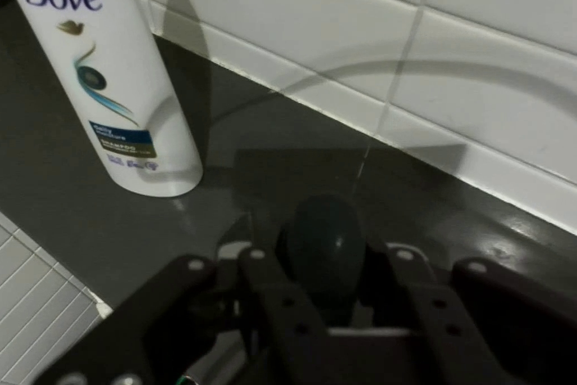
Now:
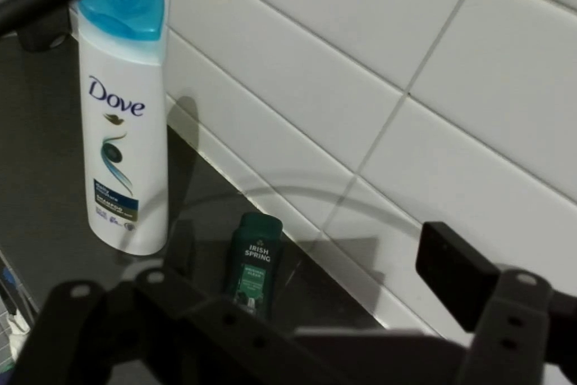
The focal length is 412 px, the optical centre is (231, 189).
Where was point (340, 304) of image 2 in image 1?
[432, 185]
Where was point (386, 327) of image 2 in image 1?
[498, 196]
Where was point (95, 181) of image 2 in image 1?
[91, 122]
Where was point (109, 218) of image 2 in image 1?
[126, 163]
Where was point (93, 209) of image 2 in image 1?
[106, 159]
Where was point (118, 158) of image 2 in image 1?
[101, 83]
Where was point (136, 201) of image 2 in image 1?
[145, 132]
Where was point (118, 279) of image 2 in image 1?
[161, 228]
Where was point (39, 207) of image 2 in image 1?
[52, 175]
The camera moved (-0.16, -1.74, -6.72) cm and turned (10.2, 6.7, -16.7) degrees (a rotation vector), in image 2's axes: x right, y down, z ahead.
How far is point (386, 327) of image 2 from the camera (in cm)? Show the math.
Match in image 1: (498, 196)
Lens distortion: small
With the camera's turn undone = (498, 196) rotated by (-10.2, -6.7, 16.7) degrees = (419, 335)
Shift in x = 419 - 386 = 33 px
Pixels from centre = 419 - 231 = 188 px
Depth = (focal length × move right - pixels from centre × move ahead) / shift = (412 × (-0.16) - 188 × (-6.72)) / 33 = (-65.92 - (-1263.36)) / 33 = 1197.44 / 33 = 36.3 cm
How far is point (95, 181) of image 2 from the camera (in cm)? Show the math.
Match in image 1: (91, 122)
Lens distortion: small
With the camera's turn undone = (91, 122) rotated by (-10.2, -6.7, 16.7) degrees = (55, 148)
Shift in x = 55 - 95 = -40 px
Pixels from centre = 55 - 231 = -176 px
Depth = (focal length × move right - pixels from centre × move ahead) / shift = (412 × (-0.16) - (-176) × (-6.72)) / (-40) = (-65.92 - 1182.72) / (-40) = -1248.64 / (-40) = 31.2 cm
